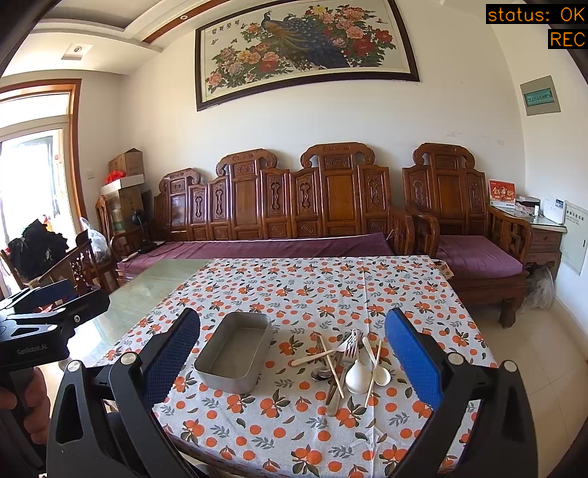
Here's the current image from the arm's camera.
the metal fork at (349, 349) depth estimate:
44 cm
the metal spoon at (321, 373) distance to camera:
40 cm
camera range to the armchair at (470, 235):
126 cm
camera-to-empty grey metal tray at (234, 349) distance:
49 cm
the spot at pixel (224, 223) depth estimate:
177 cm
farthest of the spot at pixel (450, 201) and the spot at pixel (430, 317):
The spot at pixel (450, 201)
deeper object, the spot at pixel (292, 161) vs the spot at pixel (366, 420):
The spot at pixel (292, 161)
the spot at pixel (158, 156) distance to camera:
184 cm
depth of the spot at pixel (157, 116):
169 cm
